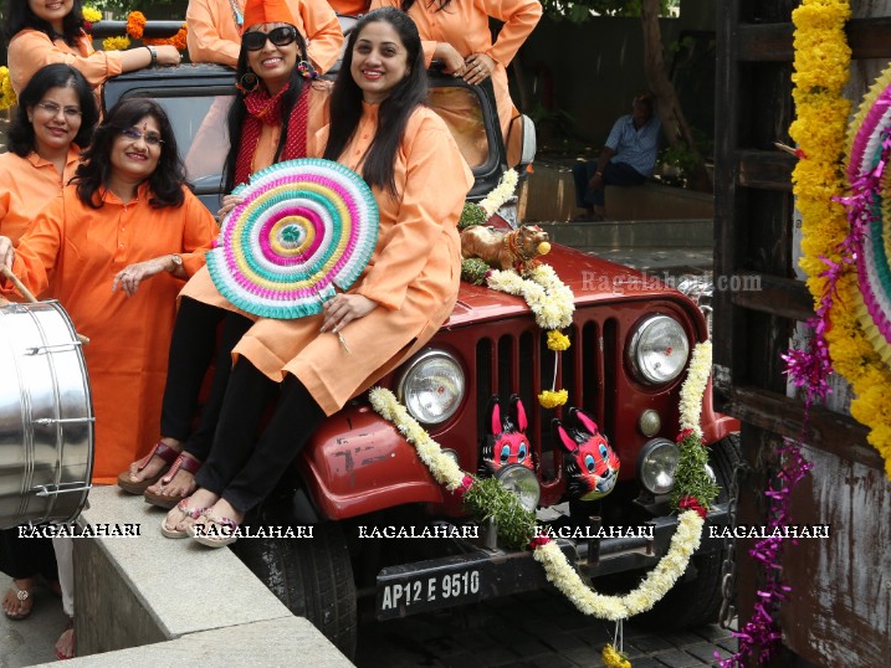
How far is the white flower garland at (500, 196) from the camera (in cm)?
534.8
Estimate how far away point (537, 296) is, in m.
4.31
